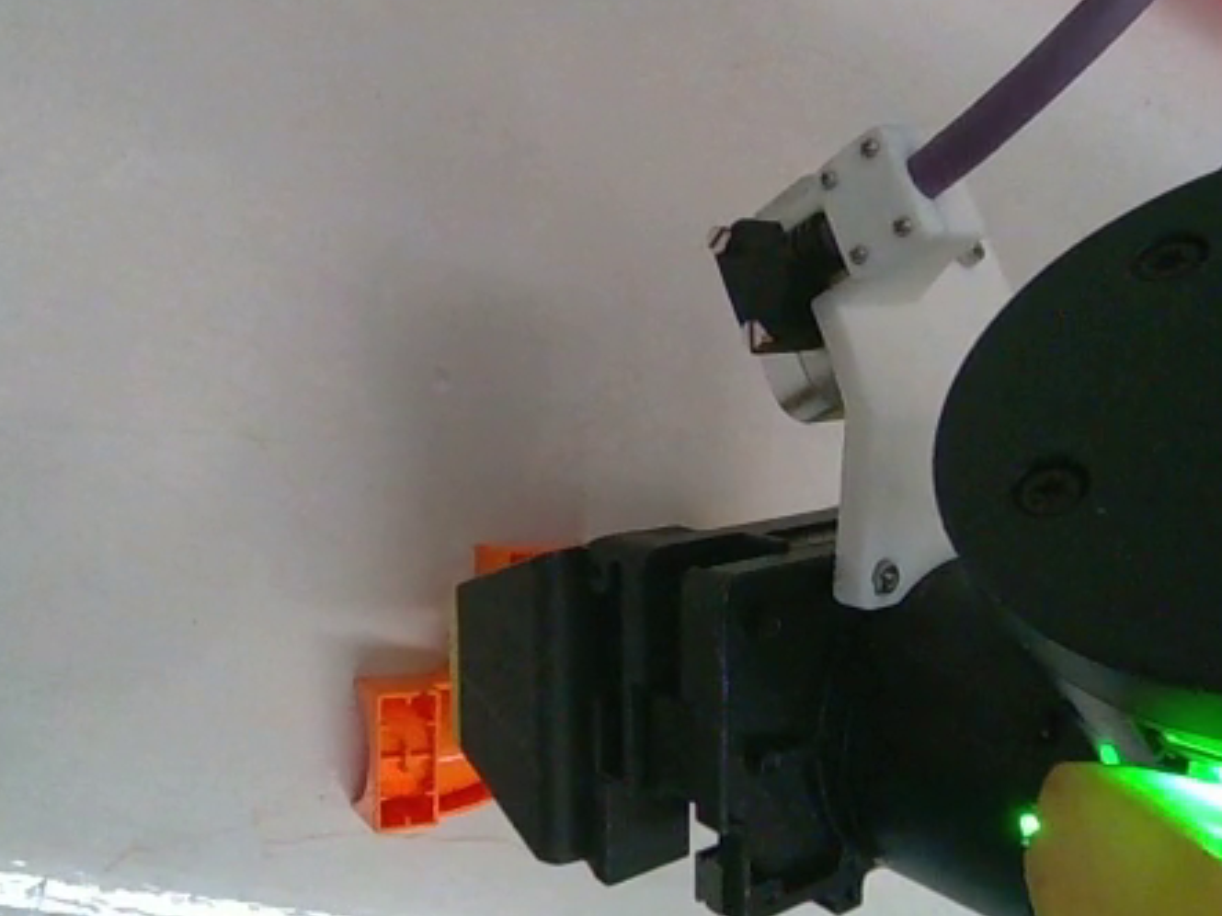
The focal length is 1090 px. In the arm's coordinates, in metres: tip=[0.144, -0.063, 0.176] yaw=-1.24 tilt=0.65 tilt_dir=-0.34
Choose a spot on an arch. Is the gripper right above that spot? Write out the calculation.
Arch: pixel (415, 751)
Where the gripper would land: (175, 608)
Error right in the image ≈ 0.051 m
Error up in the image ≈ -0.034 m
Image right, in the arm's axes = (cos(yaw), sin(yaw)) = (cos(-1.24), sin(-1.24)) = (0.325, -0.946)
Image up, in the arm's axes = (-sin(yaw), cos(yaw)) = (0.946, 0.325)
Move = error right × image right + error up × image up = 0.051 × (0.325, -0.946) + (-0.034) × (0.946, 0.325) = (-0.016, -0.059) m
Target = tip + move = (0.144, -0.063) + (-0.016, -0.059) = (0.128, -0.122) m
Distance to move = √((-0.016)² + (-0.059)²) = 0.061 m
Lined up (within 0.02 m)? 0.061 ≥ 0.02, so no
